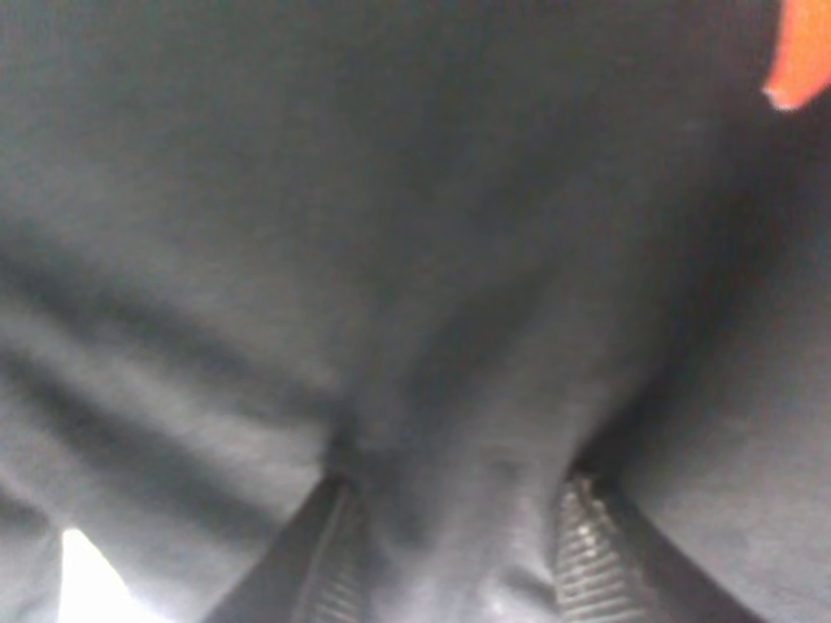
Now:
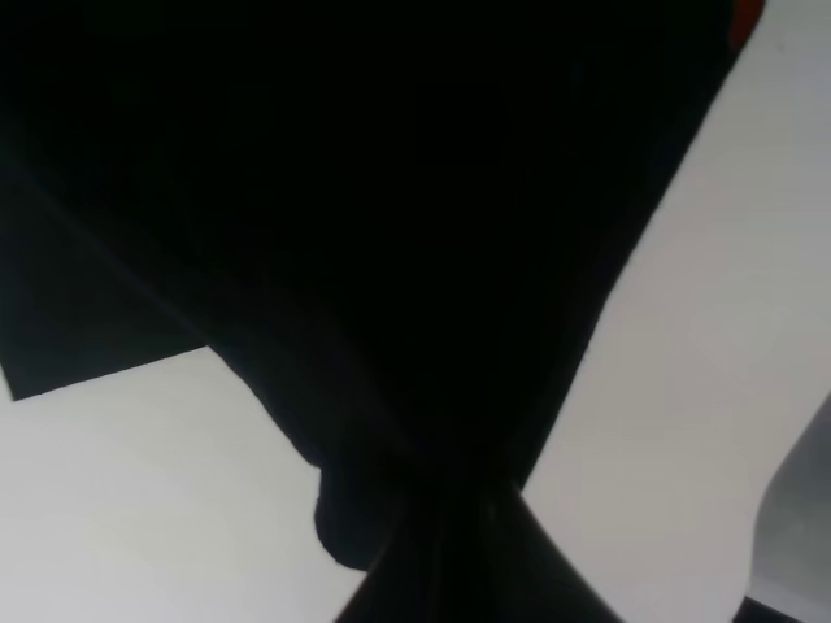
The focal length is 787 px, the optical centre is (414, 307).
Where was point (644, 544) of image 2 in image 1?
out of view
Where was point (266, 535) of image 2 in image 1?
out of view
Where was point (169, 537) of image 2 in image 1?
out of view
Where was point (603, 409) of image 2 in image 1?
out of view
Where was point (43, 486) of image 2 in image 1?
out of view
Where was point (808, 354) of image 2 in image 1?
out of view
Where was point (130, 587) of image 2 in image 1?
out of view
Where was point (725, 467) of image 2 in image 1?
out of view
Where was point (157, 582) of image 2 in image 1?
out of view
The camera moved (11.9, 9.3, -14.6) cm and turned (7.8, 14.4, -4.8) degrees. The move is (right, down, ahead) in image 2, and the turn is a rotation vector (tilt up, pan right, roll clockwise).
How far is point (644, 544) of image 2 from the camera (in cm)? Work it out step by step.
In image 1: out of view, so can't triangulate
Estimated depth: about 32.6 cm
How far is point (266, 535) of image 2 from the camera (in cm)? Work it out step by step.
In image 1: out of view, so can't triangulate
Estimated depth: about 31.1 cm
